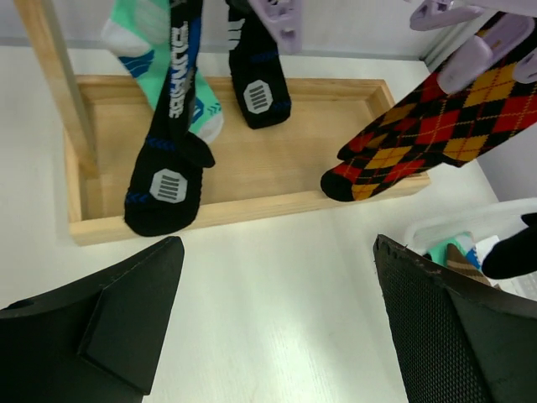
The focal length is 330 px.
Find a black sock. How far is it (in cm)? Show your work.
Pixel: (260, 86)
Endpoints: (230, 67), (277, 55)
Size in the image = √((277 − 230)² + (67 − 55)²) = 49 px
Physical size ≈ 7.9 cm
Distance = focal length × physical size / size in the image = 330 × 7.9 / 49 = 53.2 cm
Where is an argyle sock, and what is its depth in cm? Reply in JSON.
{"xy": [463, 125], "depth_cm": 29.8}
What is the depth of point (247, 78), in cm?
53.2
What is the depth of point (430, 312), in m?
0.093
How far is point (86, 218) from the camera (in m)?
0.406
